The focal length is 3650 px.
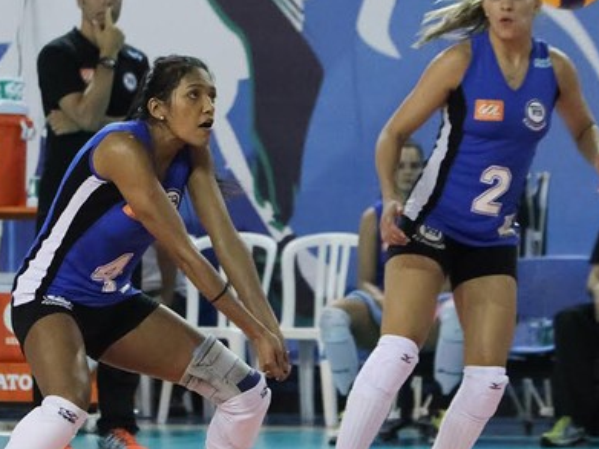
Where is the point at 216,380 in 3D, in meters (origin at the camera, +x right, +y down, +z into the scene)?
(-0.24, 0.45, 10.41)

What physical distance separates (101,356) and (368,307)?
27.2ft

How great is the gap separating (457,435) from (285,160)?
10.0 m

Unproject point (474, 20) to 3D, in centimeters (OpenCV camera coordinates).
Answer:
(57, -67, 1193)

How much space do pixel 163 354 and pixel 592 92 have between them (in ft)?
34.3

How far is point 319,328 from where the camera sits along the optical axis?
19.5 metres

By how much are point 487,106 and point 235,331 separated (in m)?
8.62

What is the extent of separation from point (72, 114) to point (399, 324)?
4721mm

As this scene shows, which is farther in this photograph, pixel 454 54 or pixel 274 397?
pixel 274 397

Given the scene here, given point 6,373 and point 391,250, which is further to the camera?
point 6,373

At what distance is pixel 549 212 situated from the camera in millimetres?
20579

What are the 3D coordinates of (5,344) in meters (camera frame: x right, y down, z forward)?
(-1.56, 0.63, 19.33)

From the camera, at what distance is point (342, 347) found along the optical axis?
18.5m

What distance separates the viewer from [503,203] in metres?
11.4

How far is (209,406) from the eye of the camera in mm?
20936

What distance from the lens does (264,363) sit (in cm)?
972

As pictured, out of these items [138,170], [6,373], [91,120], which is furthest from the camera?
[6,373]

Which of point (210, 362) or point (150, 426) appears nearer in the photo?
point (210, 362)

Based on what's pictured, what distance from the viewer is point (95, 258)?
10320 millimetres

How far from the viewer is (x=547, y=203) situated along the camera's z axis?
20564 millimetres

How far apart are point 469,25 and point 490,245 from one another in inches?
38.4

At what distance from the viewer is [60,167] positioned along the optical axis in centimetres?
1582

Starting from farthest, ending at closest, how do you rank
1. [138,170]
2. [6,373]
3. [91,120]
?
[6,373] > [91,120] > [138,170]
